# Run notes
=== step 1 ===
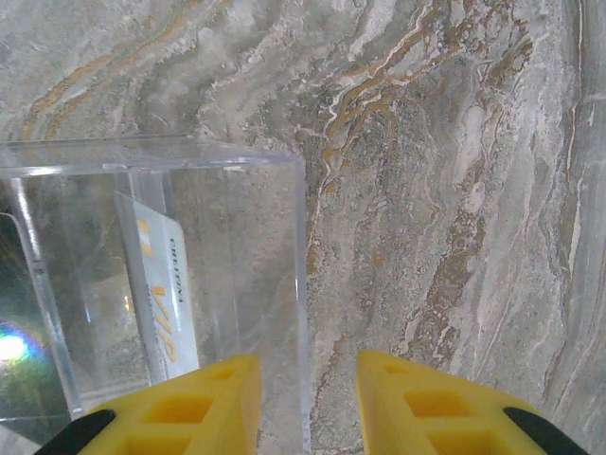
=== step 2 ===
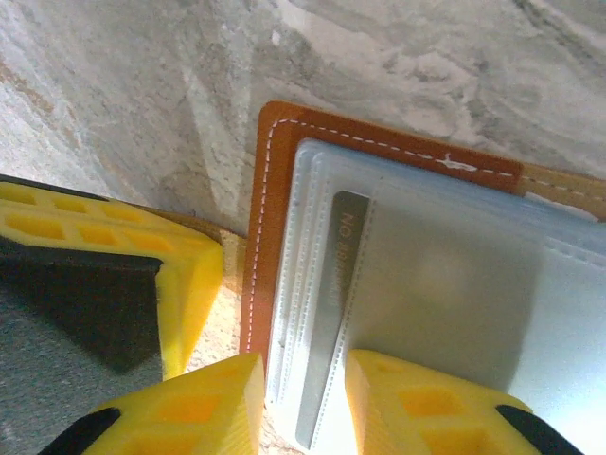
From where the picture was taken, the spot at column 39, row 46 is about 125mm away.
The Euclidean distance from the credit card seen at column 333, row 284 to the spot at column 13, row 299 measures 64mm.
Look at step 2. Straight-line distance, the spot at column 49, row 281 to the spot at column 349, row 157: 62mm.
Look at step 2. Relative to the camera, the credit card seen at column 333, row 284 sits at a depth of 92mm.
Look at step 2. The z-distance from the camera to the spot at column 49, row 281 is 64mm.
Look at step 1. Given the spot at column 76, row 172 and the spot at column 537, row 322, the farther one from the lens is the spot at column 537, row 322.
